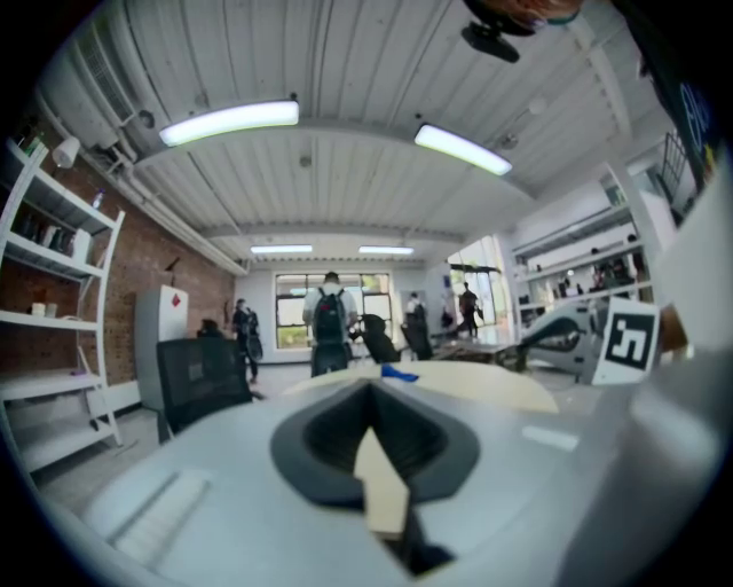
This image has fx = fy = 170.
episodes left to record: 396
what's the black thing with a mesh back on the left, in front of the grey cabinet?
an office chair

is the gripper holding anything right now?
No, there's nothing visible held between the dark fingers.

Between the table at (481, 382) and the surface at (376, 196), what's closest to the camera?
the table at (481, 382)

From the camera's viewpoint, is the surface at (493, 318) closer in than the surface at (318, 229)? (Y/N)
N

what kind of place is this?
It's an indoor workshop or lab-type room with shelving and a brick wall on one side.

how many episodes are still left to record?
There are 396 episodes left to record.

